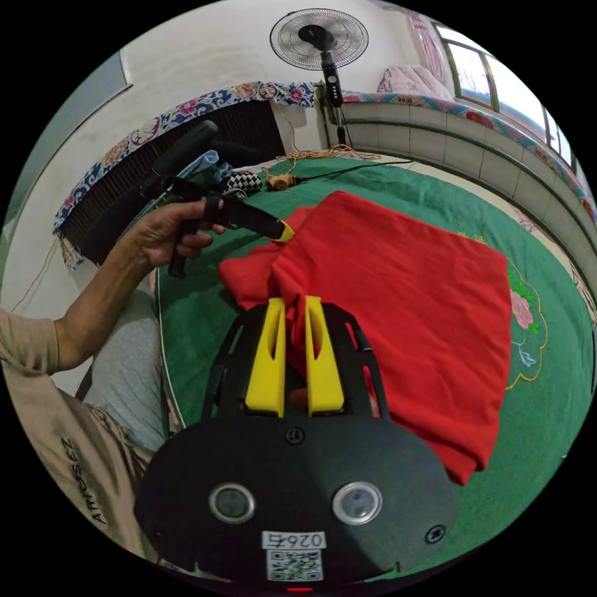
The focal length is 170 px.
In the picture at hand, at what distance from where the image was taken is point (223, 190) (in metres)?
0.458

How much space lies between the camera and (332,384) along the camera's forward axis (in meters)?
0.067

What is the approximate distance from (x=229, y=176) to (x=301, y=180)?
0.247m

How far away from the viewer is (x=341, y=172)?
0.499 meters

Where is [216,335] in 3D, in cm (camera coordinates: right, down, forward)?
(-12.2, 4.7, 23.4)

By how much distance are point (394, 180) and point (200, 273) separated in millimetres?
580

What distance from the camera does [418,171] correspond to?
430 mm

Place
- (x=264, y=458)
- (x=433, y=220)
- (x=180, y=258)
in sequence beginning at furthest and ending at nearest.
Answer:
1. (x=433, y=220)
2. (x=180, y=258)
3. (x=264, y=458)

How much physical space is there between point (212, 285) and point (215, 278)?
0.015 metres

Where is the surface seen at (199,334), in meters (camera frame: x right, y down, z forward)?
(-0.155, 0.048, 0.241)

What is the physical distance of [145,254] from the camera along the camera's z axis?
0.182m

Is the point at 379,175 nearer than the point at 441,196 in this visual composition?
No

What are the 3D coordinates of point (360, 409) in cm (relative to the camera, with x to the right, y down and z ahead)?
(2.3, 4.0, 5.7)

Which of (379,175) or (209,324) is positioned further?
(379,175)

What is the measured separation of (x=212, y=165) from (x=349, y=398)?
0.580 meters

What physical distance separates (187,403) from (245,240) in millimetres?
325

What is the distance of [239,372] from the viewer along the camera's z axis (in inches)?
2.77

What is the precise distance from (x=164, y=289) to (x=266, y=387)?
40.3 centimetres

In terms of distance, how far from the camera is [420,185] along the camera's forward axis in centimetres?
35.9

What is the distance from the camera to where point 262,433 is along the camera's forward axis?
0.045m

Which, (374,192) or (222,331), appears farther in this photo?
(374,192)

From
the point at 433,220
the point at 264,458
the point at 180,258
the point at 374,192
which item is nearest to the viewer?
the point at 264,458

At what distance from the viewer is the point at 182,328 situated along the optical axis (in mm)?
256
